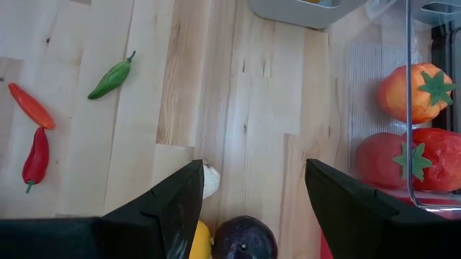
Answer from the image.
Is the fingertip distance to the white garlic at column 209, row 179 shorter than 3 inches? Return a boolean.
False
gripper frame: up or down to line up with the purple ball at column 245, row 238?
Down.
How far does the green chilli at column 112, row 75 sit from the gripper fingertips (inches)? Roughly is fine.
About 8 inches.
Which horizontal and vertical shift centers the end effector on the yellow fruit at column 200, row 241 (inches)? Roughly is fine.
Left by 2 inches; down by 5 inches.
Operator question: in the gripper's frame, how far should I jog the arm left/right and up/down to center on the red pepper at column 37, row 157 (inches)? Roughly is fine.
Left by 8 inches; down by 2 inches.
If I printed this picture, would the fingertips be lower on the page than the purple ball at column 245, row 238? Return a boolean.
False.
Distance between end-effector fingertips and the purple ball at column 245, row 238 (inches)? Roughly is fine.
About 6 inches.
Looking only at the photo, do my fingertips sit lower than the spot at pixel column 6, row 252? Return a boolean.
False.
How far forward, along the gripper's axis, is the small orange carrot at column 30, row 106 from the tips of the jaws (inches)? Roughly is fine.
About 5 inches.
